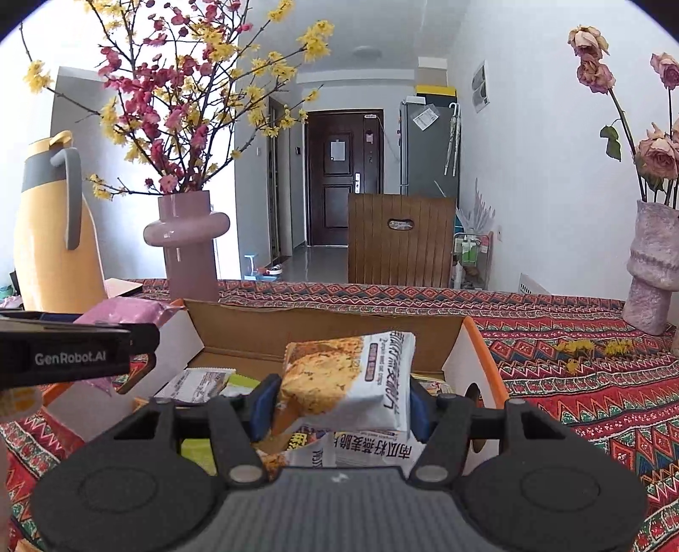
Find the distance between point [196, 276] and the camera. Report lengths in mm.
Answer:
468 millimetres or so.
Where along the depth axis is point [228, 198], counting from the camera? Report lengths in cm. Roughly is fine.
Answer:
It's 256 centimetres away.
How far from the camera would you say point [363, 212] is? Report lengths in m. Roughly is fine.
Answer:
Estimated at 1.11 metres.
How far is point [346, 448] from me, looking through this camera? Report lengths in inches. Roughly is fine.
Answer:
Estimated at 7 inches.
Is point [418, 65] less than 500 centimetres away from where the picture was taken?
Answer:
yes
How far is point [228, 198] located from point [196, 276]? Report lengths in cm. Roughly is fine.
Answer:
They're about 241 centimetres apart.
